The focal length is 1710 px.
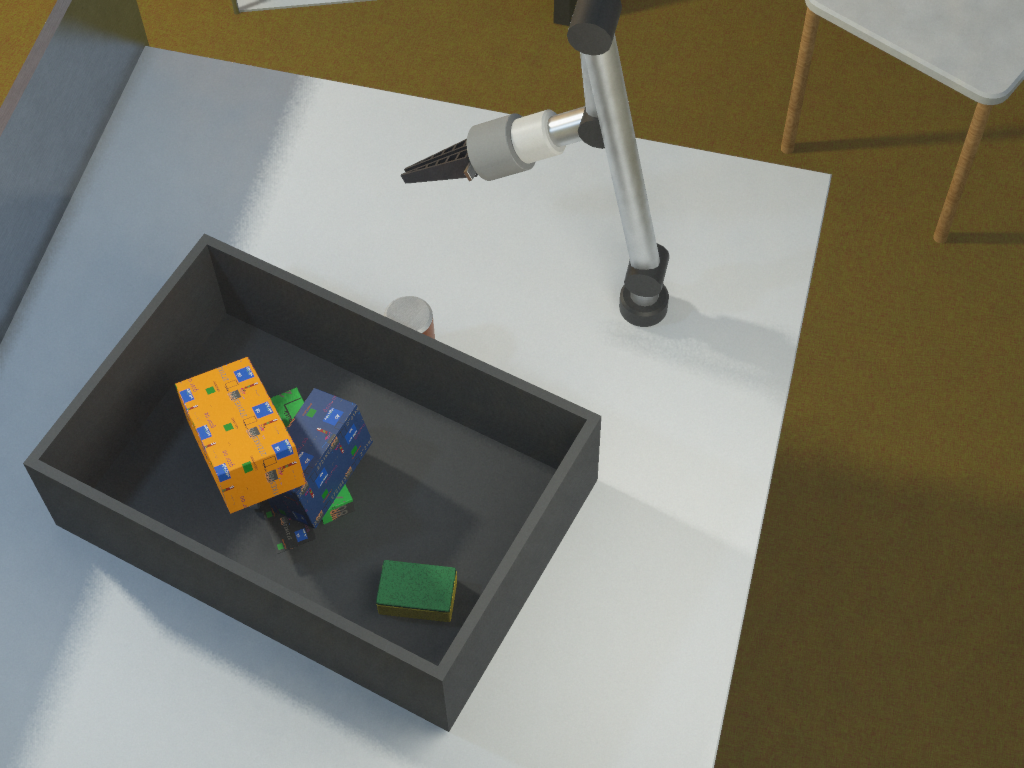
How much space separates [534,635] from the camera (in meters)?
2.169

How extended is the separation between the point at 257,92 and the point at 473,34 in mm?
1279

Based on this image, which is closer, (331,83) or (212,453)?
(212,453)

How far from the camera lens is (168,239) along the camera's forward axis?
2.502 m

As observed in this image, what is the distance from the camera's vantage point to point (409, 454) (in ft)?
7.563

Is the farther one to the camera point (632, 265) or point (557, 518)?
point (632, 265)

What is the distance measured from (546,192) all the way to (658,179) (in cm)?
16.9

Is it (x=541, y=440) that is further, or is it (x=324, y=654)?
(x=541, y=440)

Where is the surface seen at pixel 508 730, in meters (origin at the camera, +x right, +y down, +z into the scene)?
(-0.004, 0.427, 2.104)

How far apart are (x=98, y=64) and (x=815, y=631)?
1579mm

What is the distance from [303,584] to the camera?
2208 mm

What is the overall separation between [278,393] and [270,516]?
0.203 meters

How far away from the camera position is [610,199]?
252.8cm

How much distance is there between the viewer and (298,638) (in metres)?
2.112

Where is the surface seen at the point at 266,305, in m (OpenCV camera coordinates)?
(-0.337, -0.108, 2.342)

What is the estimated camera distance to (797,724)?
2.990m

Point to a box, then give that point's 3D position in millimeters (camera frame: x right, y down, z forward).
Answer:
(323,455), at (-239, 91, 2166)

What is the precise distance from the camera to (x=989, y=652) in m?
3.055
